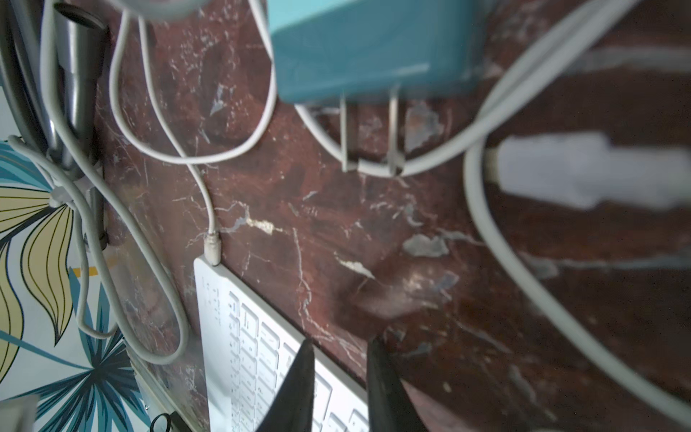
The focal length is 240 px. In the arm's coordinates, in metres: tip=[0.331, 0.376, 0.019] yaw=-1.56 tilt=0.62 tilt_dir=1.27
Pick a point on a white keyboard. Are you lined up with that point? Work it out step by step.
White keyboard: pixel (250, 341)
Going straight down, the gripper lands at: (351, 337)
Gap right in the image ≈ -0.068 m
Gap up in the image ≈ -0.034 m
Image right, in the arm's axes = (cos(yaw), sin(yaw)) = (cos(-1.56), sin(-1.56)) = (0.011, -1.000)
Image up, in the arm's axes = (-sin(yaw), cos(yaw)) = (1.000, 0.011)
Move = gap right × image right + gap up × image up = -0.068 × (0.011, -1.000) + (-0.034) × (1.000, 0.011) = (-0.035, 0.068) m
Target = tip + move = (0.331, 0.376) + (-0.035, 0.068) = (0.296, 0.444) m
Length of the move = √((-0.035)² + 0.068²) = 0.076 m
Lined up (within 0.02 m)? 0.076 ≥ 0.02, so no
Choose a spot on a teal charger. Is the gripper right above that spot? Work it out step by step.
Teal charger: pixel (356, 50)
Going straight down, the gripper lands at: (351, 337)
Gap right in the image ≈ 0.017 m
Gap up in the image ≈ 0.090 m
Image right, in the arm's axes = (cos(yaw), sin(yaw)) = (cos(-1.56), sin(-1.56)) = (0.011, -1.000)
Image up, in the arm's axes = (-sin(yaw), cos(yaw)) = (1.000, 0.011)
Move = gap right × image right + gap up × image up = 0.017 × (0.011, -1.000) + 0.090 × (1.000, 0.011) = (0.090, -0.016) m
Target = tip + move = (0.331, 0.376) + (0.090, -0.016) = (0.421, 0.360) m
Length of the move = √(0.090² + (-0.016)²) = 0.091 m
Lined up (within 0.02 m)? 0.091 ≥ 0.02, so no
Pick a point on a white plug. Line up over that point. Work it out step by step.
White plug: pixel (560, 168)
Going straight down, the gripper lands at: (351, 337)
Gap right in the image ≈ 0.052 m
Gap up in the image ≈ 0.069 m
Image right, in the arm's axes = (cos(yaw), sin(yaw)) = (cos(-1.56), sin(-1.56)) = (0.011, -1.000)
Image up, in the arm's axes = (-sin(yaw), cos(yaw)) = (1.000, 0.011)
Move = gap right × image right + gap up × image up = 0.052 × (0.011, -1.000) + 0.069 × (1.000, 0.011) = (0.070, -0.051) m
Target = tip + move = (0.331, 0.376) + (0.070, -0.051) = (0.401, 0.325) m
Length of the move = √(0.070² + (-0.051)²) = 0.087 m
Lined up before the move (within 0.02 m)? 0.087 ≥ 0.02, so no
